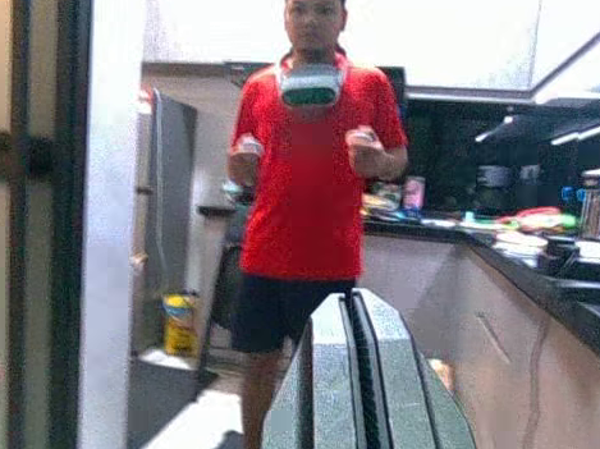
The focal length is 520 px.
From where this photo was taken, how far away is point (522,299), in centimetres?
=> 110.7 centimetres
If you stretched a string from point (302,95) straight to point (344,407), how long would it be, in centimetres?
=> 125.4 centimetres
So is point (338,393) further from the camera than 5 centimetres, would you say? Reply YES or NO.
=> YES
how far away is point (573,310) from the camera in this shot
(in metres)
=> 0.794 metres
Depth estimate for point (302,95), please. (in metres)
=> 1.282 metres
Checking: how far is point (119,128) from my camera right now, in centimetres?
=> 120.2 centimetres
